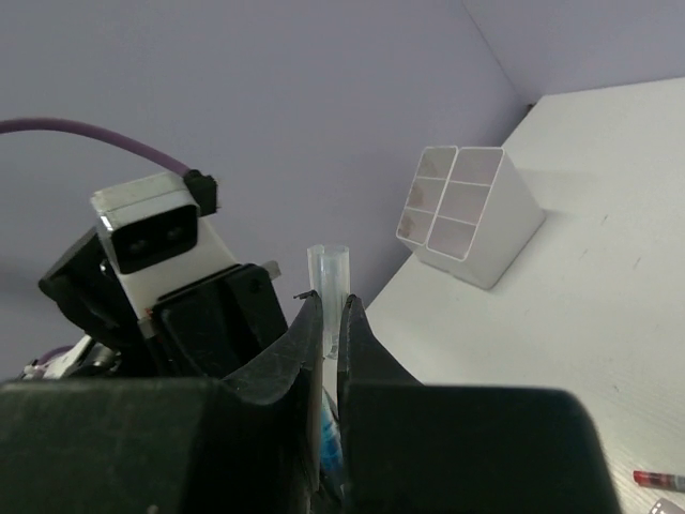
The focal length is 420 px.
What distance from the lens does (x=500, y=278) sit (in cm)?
59.5

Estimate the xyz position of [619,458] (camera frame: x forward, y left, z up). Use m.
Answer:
(0.363, -0.234, -0.179)

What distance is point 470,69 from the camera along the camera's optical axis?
2.671 ft

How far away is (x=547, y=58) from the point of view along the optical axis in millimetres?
742

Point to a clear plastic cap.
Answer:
[329,268]

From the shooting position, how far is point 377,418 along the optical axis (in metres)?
0.032

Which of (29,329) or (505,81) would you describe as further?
(505,81)

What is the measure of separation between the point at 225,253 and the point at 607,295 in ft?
1.413

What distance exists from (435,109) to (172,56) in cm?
46.3

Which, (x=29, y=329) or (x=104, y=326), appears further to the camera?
(x=29, y=329)

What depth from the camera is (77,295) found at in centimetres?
25.6

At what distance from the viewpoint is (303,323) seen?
115 mm

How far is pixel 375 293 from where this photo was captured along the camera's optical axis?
83.0 cm

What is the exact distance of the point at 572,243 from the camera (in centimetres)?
54.8

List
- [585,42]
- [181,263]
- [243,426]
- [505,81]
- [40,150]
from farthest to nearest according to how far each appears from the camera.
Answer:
[505,81]
[585,42]
[40,150]
[181,263]
[243,426]

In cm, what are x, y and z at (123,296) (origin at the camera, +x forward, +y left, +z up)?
(26.3, 14.4, -2.7)

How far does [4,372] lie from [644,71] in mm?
1055

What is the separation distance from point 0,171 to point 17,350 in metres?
0.258
